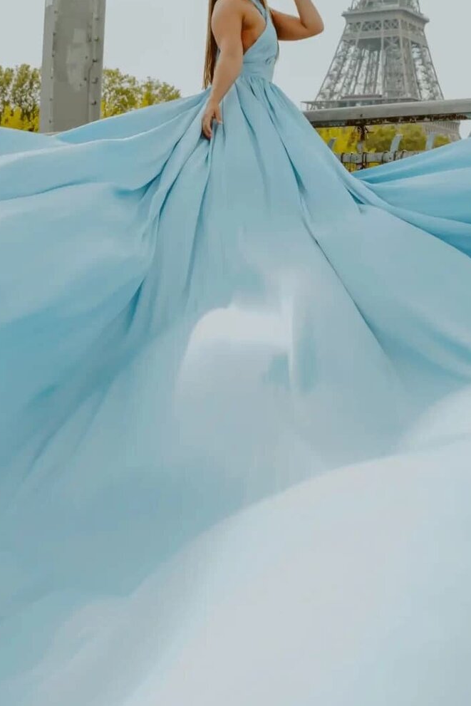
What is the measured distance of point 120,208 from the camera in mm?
2369

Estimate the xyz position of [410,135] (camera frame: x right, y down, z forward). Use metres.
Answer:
(5.60, -6.93, 27.53)

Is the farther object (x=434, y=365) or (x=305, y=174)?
(x=305, y=174)

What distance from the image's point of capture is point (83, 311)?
1.86 meters

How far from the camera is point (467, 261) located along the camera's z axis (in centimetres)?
220

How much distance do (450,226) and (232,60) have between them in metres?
0.97

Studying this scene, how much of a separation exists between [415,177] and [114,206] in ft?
3.45

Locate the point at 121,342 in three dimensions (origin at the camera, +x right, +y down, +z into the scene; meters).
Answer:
(-0.24, -0.02, 1.90)

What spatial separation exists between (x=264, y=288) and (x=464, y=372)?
483 mm

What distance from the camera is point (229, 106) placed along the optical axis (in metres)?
2.86

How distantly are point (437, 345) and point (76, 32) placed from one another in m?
4.03

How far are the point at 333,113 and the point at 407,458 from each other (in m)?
3.00

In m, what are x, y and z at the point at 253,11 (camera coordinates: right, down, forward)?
(0.06, -1.21, 3.01)

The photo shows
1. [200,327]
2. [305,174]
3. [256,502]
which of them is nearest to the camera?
[256,502]

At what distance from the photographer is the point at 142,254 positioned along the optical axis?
2134 millimetres

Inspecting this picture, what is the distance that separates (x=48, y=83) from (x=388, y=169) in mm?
2806

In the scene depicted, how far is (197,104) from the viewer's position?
9.91 feet

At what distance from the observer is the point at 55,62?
505 cm

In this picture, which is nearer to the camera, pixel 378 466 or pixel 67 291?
pixel 378 466

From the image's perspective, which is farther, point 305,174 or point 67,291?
point 305,174

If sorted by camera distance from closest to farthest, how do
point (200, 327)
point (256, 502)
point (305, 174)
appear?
point (256, 502) < point (200, 327) < point (305, 174)

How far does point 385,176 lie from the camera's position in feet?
9.94

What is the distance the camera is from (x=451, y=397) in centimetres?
168
